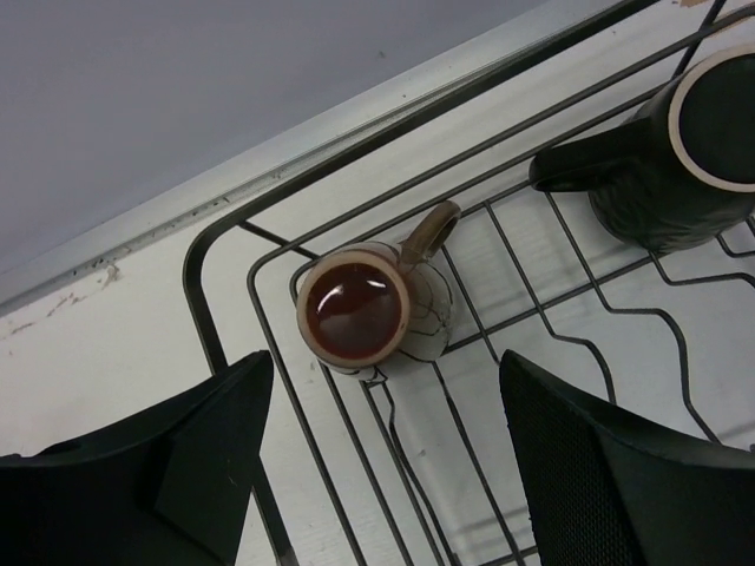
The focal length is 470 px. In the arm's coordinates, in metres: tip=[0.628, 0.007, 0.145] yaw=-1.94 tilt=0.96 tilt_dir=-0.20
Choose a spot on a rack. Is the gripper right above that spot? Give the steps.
Rack: at (533, 56)
Where the gripper would land: (390, 344)
Error right in the image ≈ 0.049 m
Error up in the image ≈ 0.100 m
Image right, in the arm's axes = (cos(yaw), sin(yaw)) = (cos(-1.94), sin(-1.94)) = (-0.361, -0.933)
Image up, in the arm's axes = (-sin(yaw), cos(yaw)) = (0.933, -0.361)
Move = error right × image right + error up × image up = 0.049 × (-0.361, -0.933) + 0.100 × (0.933, -0.361) = (0.076, -0.082) m
Target = tip + move = (0.628, 0.007) + (0.076, -0.082) = (0.704, -0.075) m
Length of the move = √(0.076² + (-0.082)²) = 0.112 m
Lined up (within 0.02 m)? 0.112 ≥ 0.02, so no
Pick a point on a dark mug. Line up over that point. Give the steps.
Dark mug: at (667, 177)
Where the gripper would land: (390, 344)
Error right in the image ≈ 0.098 m
Error up in the image ≈ 0.062 m
Image right, in the arm's axes = (cos(yaw), sin(yaw)) = (cos(-1.94), sin(-1.94)) = (-0.361, -0.933)
Image up, in the arm's axes = (-sin(yaw), cos(yaw)) = (0.933, -0.361)
Move = error right × image right + error up × image up = 0.098 × (-0.361, -0.933) + 0.062 × (0.933, -0.361) = (0.022, -0.114) m
Target = tip + move = (0.628, 0.007) + (0.022, -0.114) = (0.650, -0.107) m
Length of the move = √(0.022² + (-0.114)²) = 0.116 m
Already lined up (within 0.02 m)? 0.116 ≥ 0.02, so no
